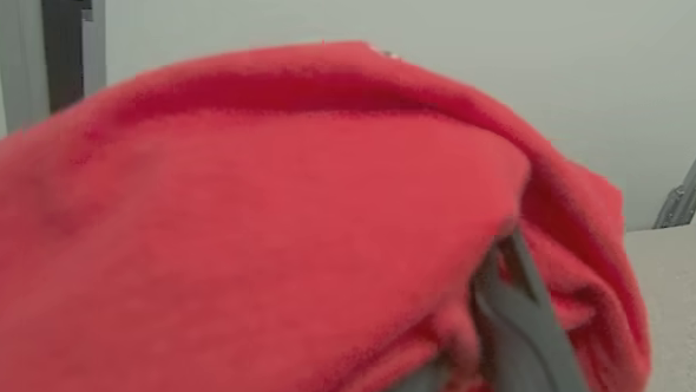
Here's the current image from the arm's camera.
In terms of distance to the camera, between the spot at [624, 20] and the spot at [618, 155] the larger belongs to the spot at [618, 155].
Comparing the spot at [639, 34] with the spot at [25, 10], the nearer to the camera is the spot at [25, 10].
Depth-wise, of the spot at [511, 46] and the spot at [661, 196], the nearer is the spot at [511, 46].
